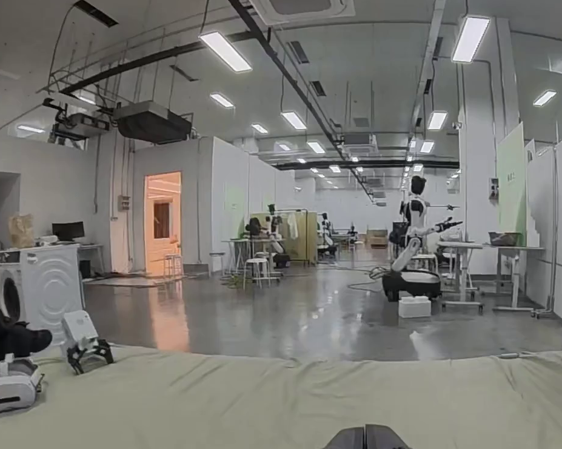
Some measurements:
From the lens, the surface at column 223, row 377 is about 89 centimeters away.
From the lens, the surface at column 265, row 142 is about 798 centimeters away.
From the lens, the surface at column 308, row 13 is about 339 centimeters away.
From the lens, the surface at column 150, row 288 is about 587 centimeters away.
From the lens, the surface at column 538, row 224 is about 304 centimeters away.
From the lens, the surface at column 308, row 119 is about 775 centimeters away.
